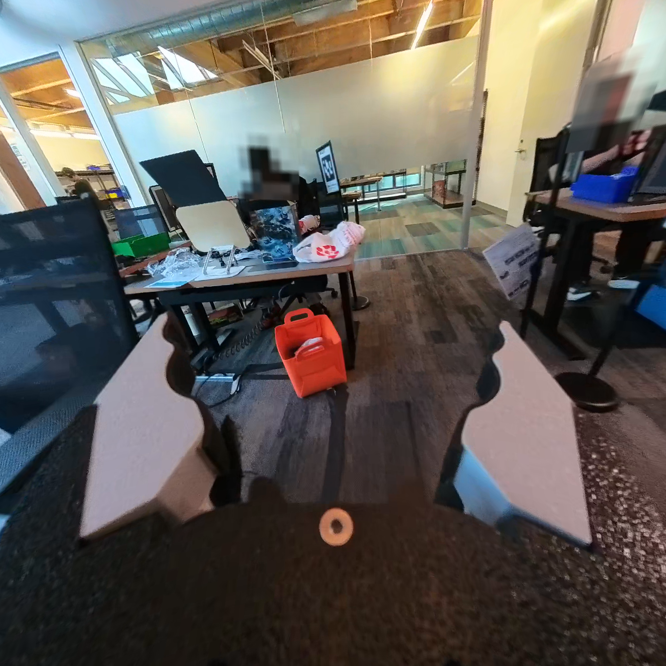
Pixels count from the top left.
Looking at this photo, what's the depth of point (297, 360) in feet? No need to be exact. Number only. 5
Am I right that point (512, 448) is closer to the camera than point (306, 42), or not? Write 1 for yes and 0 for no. 1
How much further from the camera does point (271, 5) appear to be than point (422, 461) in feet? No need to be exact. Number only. 5
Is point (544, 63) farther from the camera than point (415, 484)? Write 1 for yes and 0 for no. 1
